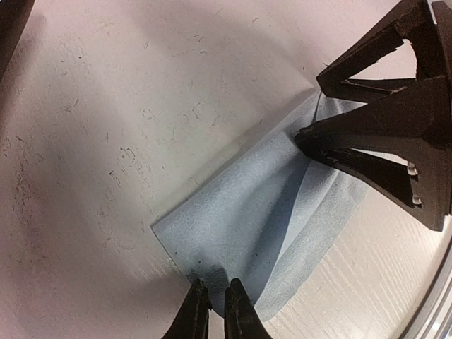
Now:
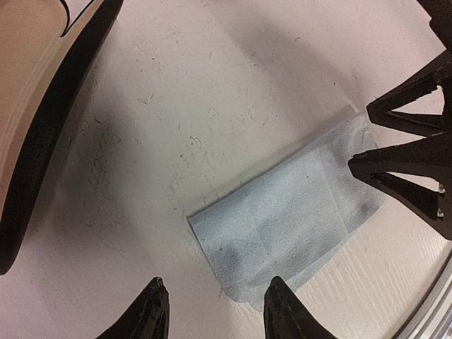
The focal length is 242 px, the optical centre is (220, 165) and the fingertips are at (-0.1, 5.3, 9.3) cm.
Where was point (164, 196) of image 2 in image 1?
[95, 225]
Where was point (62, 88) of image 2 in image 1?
out of view
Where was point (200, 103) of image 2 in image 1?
[133, 105]
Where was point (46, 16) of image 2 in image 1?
out of view
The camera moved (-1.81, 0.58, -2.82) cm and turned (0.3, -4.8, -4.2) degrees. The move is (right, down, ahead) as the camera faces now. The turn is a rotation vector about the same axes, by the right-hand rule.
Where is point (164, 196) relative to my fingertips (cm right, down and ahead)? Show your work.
Same point in image 1: (95, 225)
Lens distortion: too large to triangulate
Depth by eye: about 12.3 cm
Right of the camera = (x - centre x) * depth / focal length = (164 - 220) * 12.3 / 242 = -2.8 cm
Down from the camera = (y - centre y) * depth / focal length = (196 - 165) * 12.3 / 242 = 1.6 cm
From the fingertips = (right, down, depth) - fingertips = (-2.8, 1.6, 12.3) - (-0.1, 5.3, 9.3) = (-2.7, -3.7, 3.0) cm
Would closing now pinch that exact spot? no
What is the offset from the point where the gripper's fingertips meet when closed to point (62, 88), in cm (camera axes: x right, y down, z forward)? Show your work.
Same point in image 1: out of view, so can't triangulate
Depth by eye: about 7.6 cm
Right of the camera: about -6.1 cm
Down from the camera: about -3.0 cm
From the fingertips = (right, down, depth) - fingertips = (-6.1, -3.0, 7.6) - (-0.1, 5.3, 9.3) = (-6.0, -8.3, -1.7) cm
Would closing now pinch that exact spot? no
